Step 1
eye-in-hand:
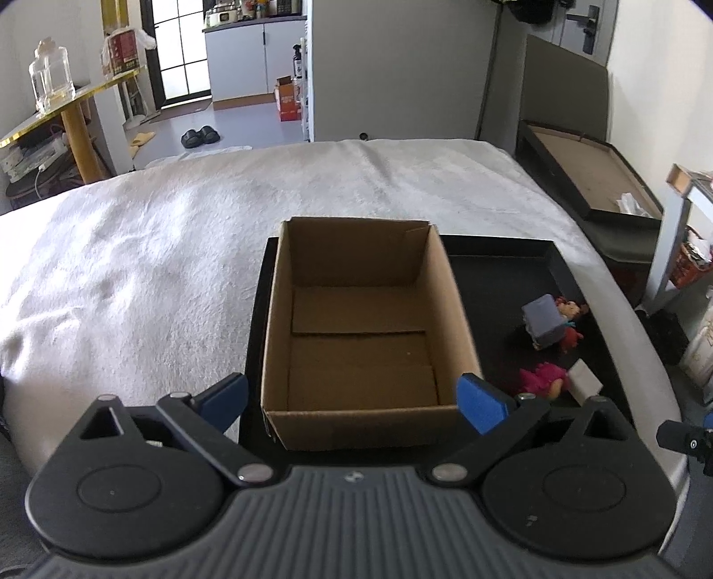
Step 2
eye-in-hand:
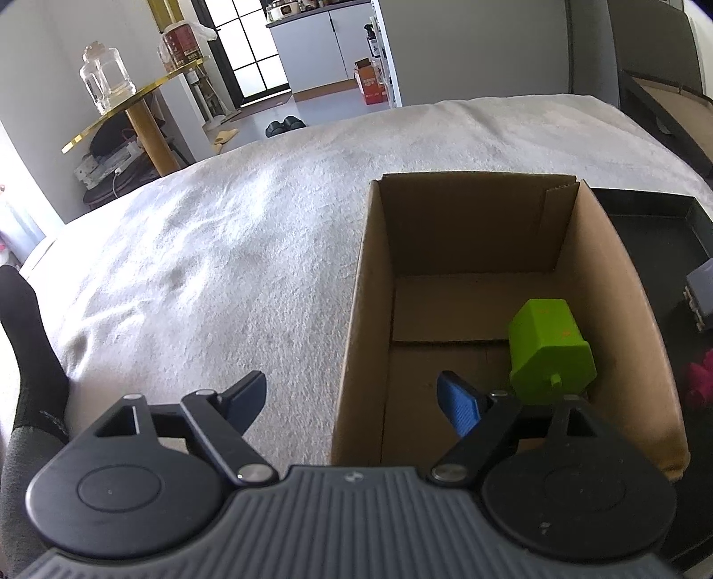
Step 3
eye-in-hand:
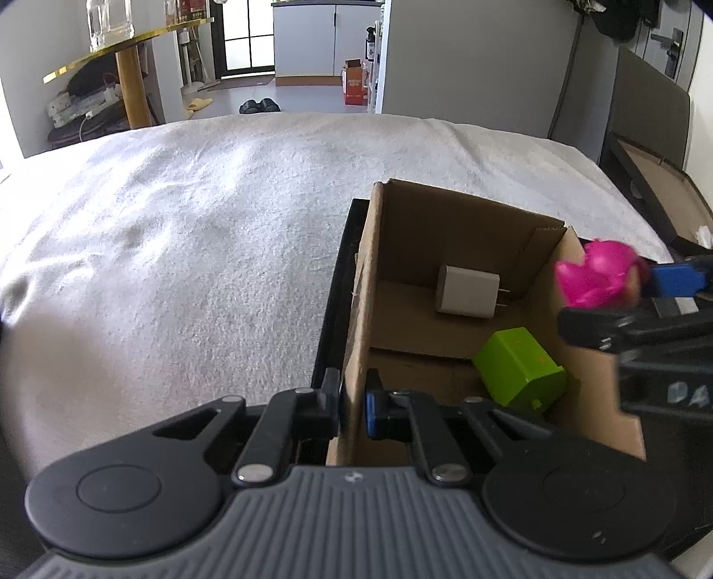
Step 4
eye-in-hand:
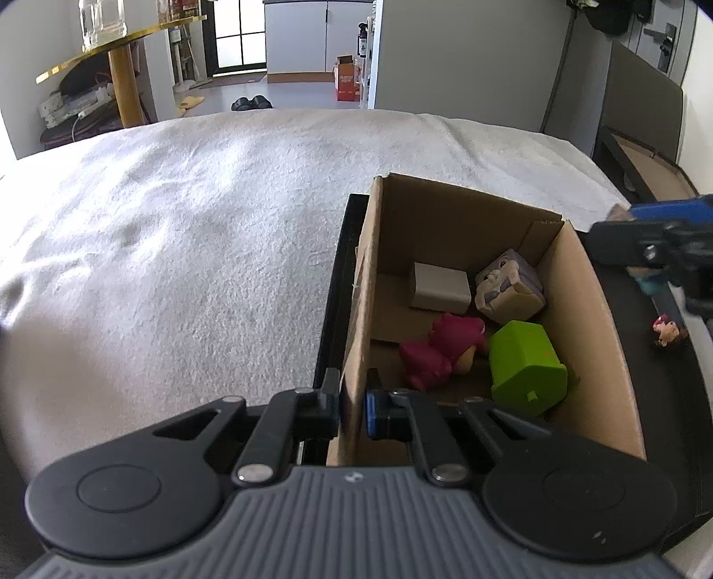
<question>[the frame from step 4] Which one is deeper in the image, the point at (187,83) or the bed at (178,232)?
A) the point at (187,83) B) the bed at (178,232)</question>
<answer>A</answer>
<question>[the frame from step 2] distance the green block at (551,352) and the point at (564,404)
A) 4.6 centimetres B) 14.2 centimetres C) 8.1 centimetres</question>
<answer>C</answer>
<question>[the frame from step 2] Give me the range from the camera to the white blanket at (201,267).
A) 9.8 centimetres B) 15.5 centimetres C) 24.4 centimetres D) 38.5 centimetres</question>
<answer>D</answer>
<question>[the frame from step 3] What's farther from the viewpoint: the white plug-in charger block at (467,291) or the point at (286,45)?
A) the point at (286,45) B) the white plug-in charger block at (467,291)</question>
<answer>A</answer>
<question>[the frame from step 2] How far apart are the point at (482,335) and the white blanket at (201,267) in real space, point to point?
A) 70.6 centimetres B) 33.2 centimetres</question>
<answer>B</answer>
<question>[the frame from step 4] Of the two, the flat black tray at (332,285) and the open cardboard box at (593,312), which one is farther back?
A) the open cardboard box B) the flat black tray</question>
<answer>B</answer>
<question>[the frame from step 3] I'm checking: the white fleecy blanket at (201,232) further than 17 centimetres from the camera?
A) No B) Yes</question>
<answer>B</answer>
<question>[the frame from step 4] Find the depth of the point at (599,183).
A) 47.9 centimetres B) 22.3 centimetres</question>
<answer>A</answer>
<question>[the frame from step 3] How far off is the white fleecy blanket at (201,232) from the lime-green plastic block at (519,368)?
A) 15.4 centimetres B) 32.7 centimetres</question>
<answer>B</answer>
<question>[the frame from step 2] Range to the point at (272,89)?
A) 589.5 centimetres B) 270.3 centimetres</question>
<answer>B</answer>
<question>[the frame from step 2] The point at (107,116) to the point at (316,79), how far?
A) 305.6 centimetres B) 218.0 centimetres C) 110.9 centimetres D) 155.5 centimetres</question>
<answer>B</answer>
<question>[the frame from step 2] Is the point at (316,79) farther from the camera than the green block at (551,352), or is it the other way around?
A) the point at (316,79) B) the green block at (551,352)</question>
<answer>A</answer>
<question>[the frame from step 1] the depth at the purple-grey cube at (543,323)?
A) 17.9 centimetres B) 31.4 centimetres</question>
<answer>B</answer>
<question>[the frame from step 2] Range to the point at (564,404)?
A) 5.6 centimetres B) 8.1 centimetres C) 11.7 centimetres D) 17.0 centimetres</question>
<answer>B</answer>
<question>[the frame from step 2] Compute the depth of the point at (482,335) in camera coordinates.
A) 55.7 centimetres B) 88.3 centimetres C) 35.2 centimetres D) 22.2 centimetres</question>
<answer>D</answer>
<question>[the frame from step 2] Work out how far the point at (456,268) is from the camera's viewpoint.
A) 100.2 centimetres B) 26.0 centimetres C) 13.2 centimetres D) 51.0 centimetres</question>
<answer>B</answer>
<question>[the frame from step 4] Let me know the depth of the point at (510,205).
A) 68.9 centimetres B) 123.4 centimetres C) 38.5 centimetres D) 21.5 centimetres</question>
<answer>D</answer>
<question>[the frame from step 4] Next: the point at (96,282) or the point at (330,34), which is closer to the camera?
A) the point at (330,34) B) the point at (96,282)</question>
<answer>B</answer>
